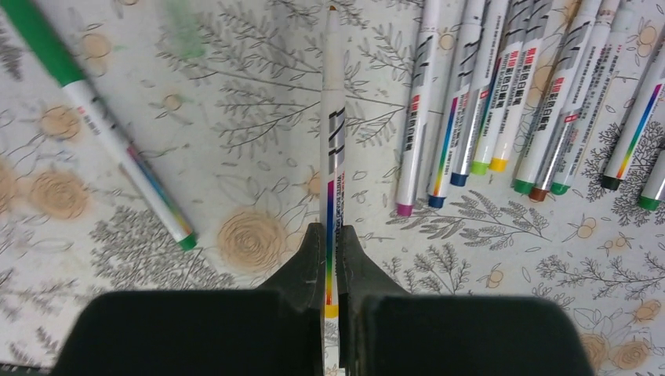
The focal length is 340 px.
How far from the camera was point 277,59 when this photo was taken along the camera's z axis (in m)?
0.175

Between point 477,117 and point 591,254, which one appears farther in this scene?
point 591,254

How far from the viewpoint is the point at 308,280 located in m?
0.085

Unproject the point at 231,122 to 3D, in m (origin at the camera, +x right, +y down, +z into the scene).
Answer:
(-0.056, -0.037, 0.181)

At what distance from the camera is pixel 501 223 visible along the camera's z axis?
0.215 m

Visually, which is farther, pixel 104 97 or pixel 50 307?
pixel 50 307

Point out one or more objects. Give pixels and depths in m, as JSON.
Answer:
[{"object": "white-grey pen barrel", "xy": [332, 157], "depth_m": 0.123}]

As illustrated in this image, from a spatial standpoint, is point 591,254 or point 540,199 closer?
point 540,199

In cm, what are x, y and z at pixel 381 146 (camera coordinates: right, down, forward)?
(2.6, -2.6, 19.3)

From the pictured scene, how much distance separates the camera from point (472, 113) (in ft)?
0.603

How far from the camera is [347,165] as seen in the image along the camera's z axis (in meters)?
0.194

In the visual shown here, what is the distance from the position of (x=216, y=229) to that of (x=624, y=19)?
0.831ft

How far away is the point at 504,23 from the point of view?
178 millimetres

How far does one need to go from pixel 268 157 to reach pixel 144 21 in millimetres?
89

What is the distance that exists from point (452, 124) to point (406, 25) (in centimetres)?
5.8

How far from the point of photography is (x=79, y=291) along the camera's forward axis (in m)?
0.198

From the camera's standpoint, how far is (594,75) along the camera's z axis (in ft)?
0.613

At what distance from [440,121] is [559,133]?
0.069 meters
